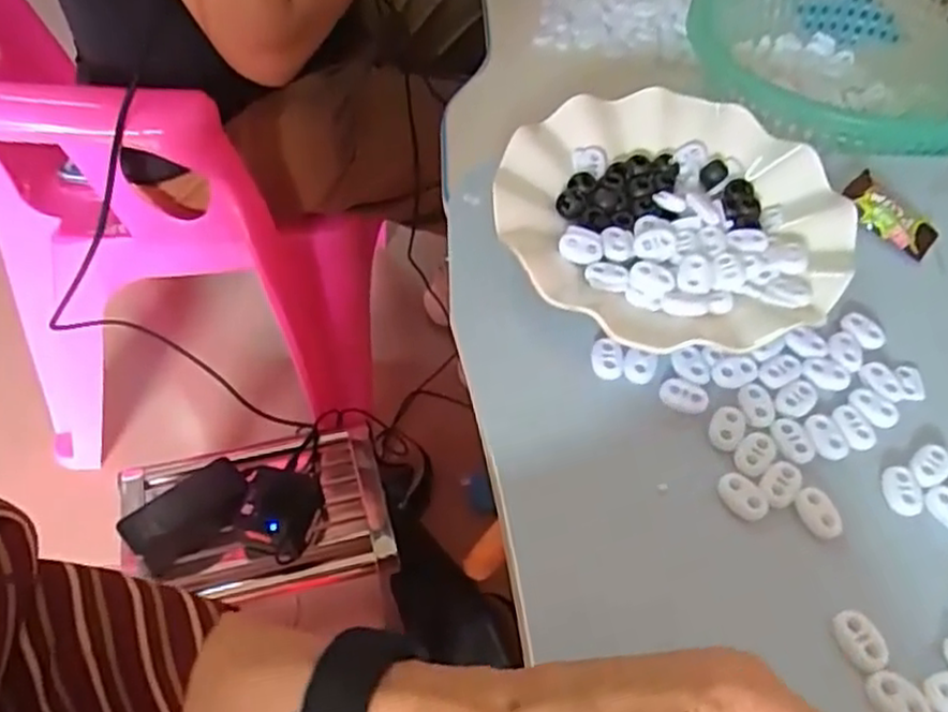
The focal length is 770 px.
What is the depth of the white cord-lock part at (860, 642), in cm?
28.7
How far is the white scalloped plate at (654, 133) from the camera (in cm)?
40.3
